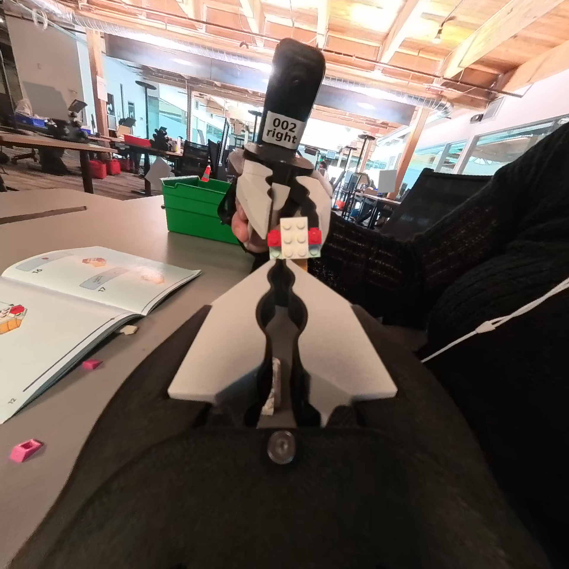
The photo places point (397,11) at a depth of 371 cm.
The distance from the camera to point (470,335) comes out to 20 cm.
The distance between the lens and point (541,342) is 15 cm.
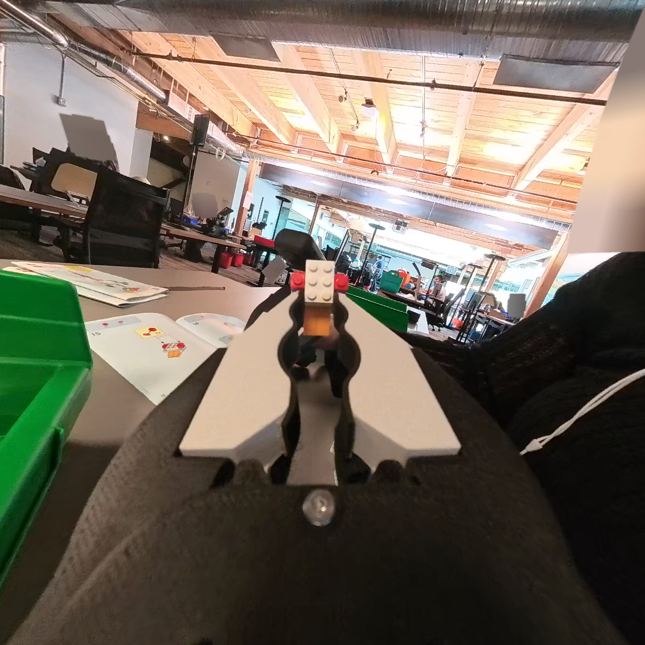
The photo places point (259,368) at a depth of 9 cm.
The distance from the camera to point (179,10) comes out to 250 cm.
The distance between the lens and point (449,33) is 188 cm.
